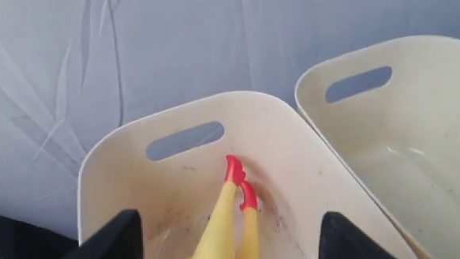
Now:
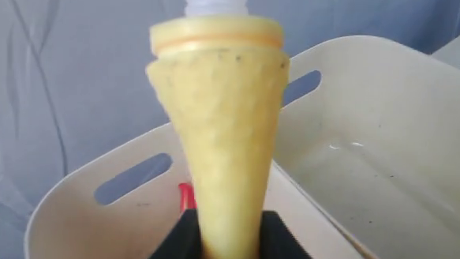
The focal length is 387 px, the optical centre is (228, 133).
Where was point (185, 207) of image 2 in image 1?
[230, 178]
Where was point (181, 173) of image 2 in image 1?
[231, 144]
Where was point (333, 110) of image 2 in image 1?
[398, 110]
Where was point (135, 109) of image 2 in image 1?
[195, 77]
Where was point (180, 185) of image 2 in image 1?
[228, 156]
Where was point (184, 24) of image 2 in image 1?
moved
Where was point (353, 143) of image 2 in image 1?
[413, 149]
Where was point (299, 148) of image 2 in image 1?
[354, 143]
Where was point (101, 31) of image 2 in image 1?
out of view
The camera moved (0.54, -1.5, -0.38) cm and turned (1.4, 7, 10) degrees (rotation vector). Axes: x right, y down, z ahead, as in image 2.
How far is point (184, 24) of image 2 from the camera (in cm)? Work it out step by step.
Same point in image 1: it moved, so can't triangulate
Depth ~ 9.1 cm
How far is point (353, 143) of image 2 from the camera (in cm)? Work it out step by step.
Same point in image 1: (413, 149)
Lens distortion: small
Corrected for the turn = (413, 149) rotated by (-1.4, -7, -10) degrees = (359, 131)
Shift in y = 131 - 143 = -12 px
Pixels from centre = 131 - 133 = -2 px
Depth = (focal length * move down - pixels from centre * move ahead) / shift = (387 * (-1.5) - (-2) * (-0.38)) / (-12) = (-580.5 - 0.76) / (-12) = -581.26 / (-12) = 48.4 cm
